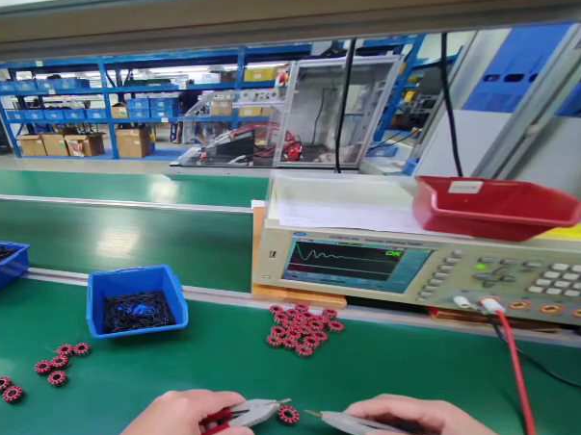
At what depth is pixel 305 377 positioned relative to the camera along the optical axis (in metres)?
0.341

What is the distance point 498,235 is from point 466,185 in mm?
113

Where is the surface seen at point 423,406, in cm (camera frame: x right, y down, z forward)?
(10.2, 20.4, 28.2)

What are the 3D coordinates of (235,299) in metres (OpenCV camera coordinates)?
(-0.076, 0.163, 0.448)

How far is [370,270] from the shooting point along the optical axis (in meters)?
0.464

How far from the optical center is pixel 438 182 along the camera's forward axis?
0.544m

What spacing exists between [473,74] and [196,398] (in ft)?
4.717

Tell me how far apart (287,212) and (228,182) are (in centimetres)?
84.9

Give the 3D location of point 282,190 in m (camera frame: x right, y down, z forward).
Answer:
(-0.019, -0.062, 0.583)

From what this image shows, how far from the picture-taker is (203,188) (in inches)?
51.81

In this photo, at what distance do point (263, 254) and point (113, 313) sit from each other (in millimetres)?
238

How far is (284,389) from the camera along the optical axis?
1.040 feet

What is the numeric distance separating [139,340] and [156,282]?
0.386ft

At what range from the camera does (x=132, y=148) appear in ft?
14.066

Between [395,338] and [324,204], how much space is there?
0.258m

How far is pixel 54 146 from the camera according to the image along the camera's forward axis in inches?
168.08

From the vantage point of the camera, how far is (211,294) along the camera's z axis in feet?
1.500

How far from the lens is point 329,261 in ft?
1.490
